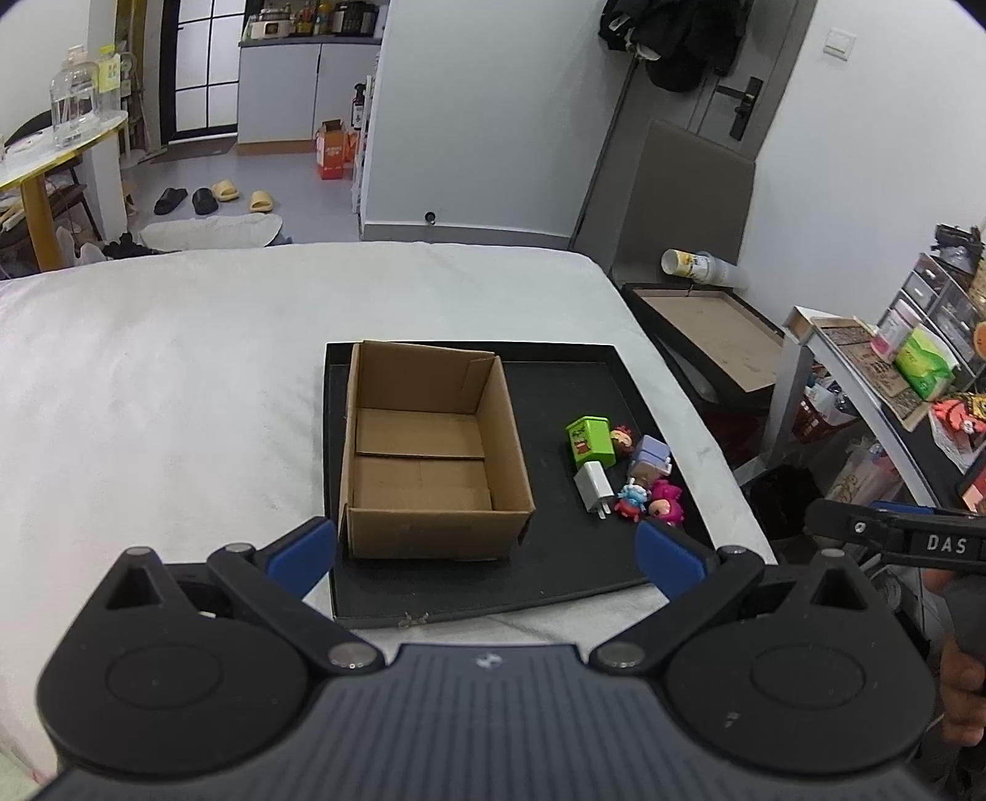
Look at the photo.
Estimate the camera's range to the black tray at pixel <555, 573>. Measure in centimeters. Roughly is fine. 43 centimeters from the camera.
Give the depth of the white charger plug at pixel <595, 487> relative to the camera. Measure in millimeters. 480 millimeters, roughly.
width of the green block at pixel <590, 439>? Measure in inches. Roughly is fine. That'd be about 2 inches.
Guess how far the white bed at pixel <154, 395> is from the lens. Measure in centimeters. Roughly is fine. Somewhere near 47 centimeters.
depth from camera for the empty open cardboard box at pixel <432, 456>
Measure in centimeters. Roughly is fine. Depth: 48 centimeters.
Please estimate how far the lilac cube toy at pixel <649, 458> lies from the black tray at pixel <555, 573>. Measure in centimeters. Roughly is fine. 18 centimeters or so.
